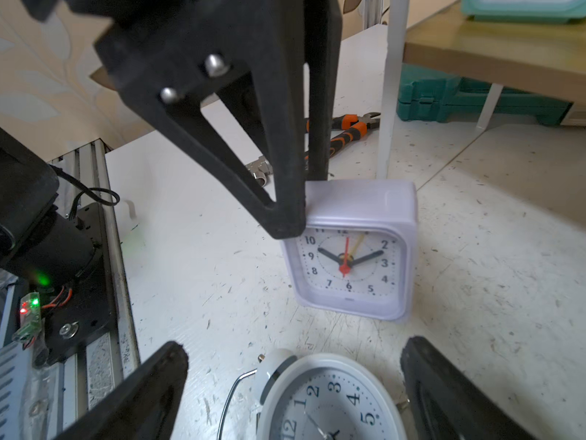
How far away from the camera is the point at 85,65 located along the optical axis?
16.79 inches

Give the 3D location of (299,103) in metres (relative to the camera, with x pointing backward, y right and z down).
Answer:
(-0.073, 0.002, -0.032)

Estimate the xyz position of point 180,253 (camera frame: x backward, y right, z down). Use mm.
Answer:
(-285, -131, 36)

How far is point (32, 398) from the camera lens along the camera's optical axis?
0.690 ft

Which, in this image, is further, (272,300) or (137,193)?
(137,193)

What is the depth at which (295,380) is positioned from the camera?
15.3cm

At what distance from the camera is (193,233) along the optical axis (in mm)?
301

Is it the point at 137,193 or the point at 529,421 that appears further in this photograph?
the point at 137,193

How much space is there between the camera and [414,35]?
150 millimetres

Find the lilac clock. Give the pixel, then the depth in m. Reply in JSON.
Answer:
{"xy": [354, 259], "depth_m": 0.117}

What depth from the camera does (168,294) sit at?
255 millimetres

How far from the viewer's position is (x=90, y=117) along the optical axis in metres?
0.471

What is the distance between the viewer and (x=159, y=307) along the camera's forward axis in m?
0.248

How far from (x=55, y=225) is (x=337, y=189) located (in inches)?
11.72

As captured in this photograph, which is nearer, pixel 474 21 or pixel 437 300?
pixel 474 21

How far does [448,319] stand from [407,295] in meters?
0.118

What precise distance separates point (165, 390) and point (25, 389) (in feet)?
0.804

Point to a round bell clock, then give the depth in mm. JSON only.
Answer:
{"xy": [327, 403], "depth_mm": 147}

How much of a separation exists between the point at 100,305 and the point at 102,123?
1.318ft
